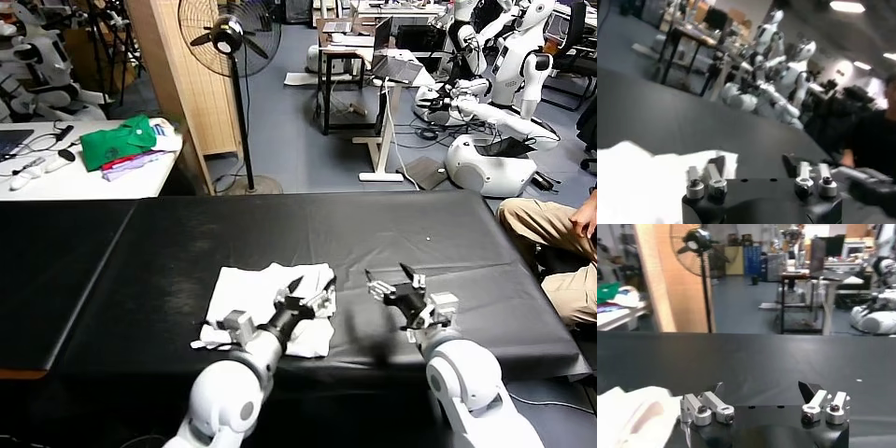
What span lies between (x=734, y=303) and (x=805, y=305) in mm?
1398

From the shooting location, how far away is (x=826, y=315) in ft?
5.276

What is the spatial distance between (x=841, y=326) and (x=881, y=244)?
3.476 ft

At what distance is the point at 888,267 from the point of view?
204.7cm

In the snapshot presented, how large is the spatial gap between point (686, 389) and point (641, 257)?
0.890m

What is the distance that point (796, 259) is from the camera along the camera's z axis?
3.891m

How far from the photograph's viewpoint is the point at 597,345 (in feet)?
1.992

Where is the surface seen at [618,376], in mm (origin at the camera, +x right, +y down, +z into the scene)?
(-288, 92, 456)

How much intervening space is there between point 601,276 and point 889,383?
306.1 centimetres

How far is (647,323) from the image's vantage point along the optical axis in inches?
125.32

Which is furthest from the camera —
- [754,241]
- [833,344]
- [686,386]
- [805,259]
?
[754,241]

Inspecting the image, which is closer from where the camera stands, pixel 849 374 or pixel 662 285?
pixel 849 374

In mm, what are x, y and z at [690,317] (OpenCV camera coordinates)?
(-572, -183, 2072)

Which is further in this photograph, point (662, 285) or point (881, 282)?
point (881, 282)

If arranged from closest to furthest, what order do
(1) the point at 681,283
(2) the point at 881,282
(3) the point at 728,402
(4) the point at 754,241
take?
(3) the point at 728,402 → (1) the point at 681,283 → (2) the point at 881,282 → (4) the point at 754,241

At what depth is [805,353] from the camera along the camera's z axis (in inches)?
19.83

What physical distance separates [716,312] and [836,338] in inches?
121.91

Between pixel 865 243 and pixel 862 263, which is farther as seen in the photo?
pixel 865 243

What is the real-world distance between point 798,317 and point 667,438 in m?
2.958

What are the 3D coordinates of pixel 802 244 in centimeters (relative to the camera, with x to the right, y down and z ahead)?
(106.9, -173.0, 379.5)

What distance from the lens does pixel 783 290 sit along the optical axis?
2.257 m

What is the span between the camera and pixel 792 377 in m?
0.421

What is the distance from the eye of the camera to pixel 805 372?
17.09 inches
